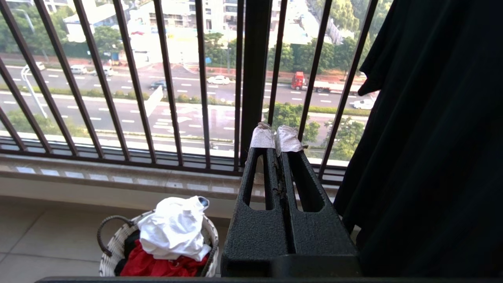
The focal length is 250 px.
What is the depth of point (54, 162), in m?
1.331
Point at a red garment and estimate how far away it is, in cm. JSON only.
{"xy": [142, 265], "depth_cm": 79.1}
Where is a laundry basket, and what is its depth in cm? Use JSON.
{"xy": [112, 256], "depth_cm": 83.8}
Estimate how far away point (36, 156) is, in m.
1.329
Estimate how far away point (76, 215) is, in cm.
134.0
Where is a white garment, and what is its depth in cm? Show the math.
Location: (171, 239)
Edge pixels: (140, 231), (201, 228)
Apparent size = sqrt((201 - 140)**2 + (231 - 228)**2) = 61 px
Physical size ~ 18.9 cm
Distance from the camera = focal length * physical size / apparent size = 250 * 18.9 / 61 = 77.5 cm
